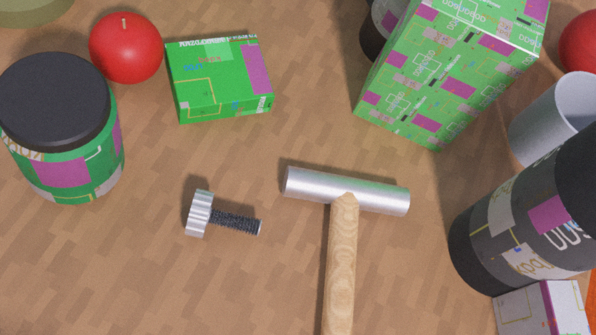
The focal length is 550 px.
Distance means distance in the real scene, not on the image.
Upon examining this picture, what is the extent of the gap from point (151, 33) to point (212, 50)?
0.189ft

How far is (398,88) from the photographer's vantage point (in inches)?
18.82

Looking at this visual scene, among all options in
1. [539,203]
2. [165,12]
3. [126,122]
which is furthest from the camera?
[165,12]

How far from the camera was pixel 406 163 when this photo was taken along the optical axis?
527mm

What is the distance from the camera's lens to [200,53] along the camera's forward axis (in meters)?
0.492

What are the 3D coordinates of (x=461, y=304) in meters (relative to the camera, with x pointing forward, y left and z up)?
(0.480, -0.143, -0.120)

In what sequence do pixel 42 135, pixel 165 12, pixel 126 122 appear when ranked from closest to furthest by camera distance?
1. pixel 42 135
2. pixel 126 122
3. pixel 165 12

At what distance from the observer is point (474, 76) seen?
17.03 inches

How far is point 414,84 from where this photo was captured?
0.467 meters

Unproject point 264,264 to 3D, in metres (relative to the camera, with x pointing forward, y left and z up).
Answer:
(0.456, 0.028, -0.081)

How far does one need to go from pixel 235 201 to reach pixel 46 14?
0.793 ft

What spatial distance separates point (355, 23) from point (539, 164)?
0.883 feet

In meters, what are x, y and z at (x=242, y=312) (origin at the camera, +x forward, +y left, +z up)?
(0.437, 0.044, -0.116)

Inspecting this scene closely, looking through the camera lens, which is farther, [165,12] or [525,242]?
[165,12]

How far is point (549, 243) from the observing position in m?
0.380

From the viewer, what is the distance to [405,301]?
47.0 cm

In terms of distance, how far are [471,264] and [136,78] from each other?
1.075 feet

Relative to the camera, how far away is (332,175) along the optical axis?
477mm

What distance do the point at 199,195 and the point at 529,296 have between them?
0.899ft

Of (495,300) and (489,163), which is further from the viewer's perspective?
(489,163)

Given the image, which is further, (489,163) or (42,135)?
(489,163)

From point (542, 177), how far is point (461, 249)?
12.2cm

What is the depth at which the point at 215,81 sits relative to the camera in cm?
48.4
